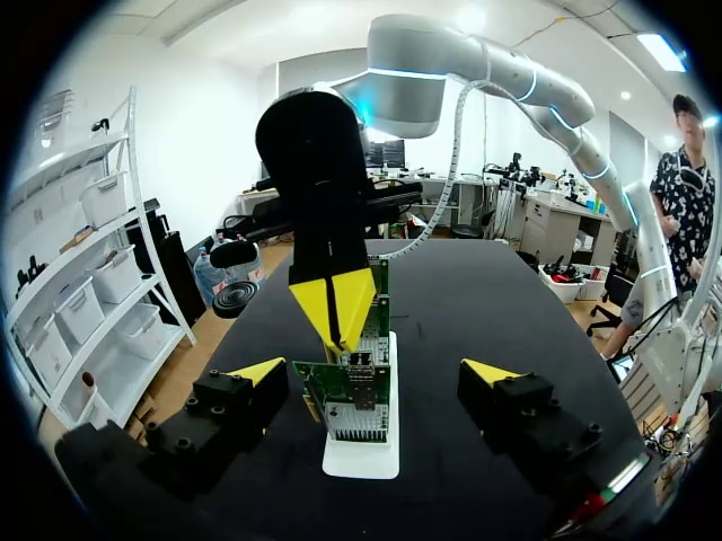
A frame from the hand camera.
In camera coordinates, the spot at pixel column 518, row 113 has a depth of 2.1 m.
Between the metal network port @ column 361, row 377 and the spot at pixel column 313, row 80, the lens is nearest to the metal network port @ column 361, row 377.
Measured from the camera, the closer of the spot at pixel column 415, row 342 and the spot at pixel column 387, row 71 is the spot at pixel column 387, row 71.
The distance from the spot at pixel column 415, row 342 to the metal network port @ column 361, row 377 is 0.2 m.
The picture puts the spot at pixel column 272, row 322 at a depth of 0.4 m.
